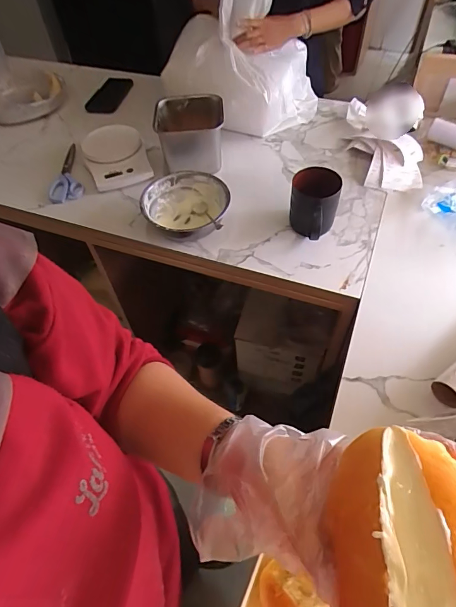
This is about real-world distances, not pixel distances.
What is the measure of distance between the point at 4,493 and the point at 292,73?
0.973 meters

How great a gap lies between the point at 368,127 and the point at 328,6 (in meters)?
0.304

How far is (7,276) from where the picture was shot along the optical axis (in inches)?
8.64

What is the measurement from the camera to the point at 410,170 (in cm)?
76.1

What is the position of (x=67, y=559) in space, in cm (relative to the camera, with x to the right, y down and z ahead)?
(-8.6, 13.8, 20.7)

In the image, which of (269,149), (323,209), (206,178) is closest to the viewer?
(323,209)

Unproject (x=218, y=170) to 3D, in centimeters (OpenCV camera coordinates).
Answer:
(-1.9, -27.9, 81.0)

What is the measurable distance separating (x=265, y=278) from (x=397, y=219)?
0.879ft

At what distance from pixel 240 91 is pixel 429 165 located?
1.380ft

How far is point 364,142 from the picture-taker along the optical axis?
0.815 metres

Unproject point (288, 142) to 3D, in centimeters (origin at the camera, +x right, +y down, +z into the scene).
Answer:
(13.8, -36.9, 88.0)

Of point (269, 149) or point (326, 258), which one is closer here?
point (326, 258)

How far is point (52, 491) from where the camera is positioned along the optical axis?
20.7 centimetres

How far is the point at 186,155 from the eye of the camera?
2.541ft

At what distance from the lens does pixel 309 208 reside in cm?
64.5

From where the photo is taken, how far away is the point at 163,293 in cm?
127.4

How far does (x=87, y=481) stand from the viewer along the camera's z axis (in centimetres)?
22.2

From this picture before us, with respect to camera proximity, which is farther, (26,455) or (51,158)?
(51,158)

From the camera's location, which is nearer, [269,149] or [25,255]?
[25,255]

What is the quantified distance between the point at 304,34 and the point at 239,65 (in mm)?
188

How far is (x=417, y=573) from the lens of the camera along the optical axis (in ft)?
0.528

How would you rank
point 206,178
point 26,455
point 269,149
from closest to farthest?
point 26,455 < point 206,178 < point 269,149

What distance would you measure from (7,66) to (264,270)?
3.057 feet
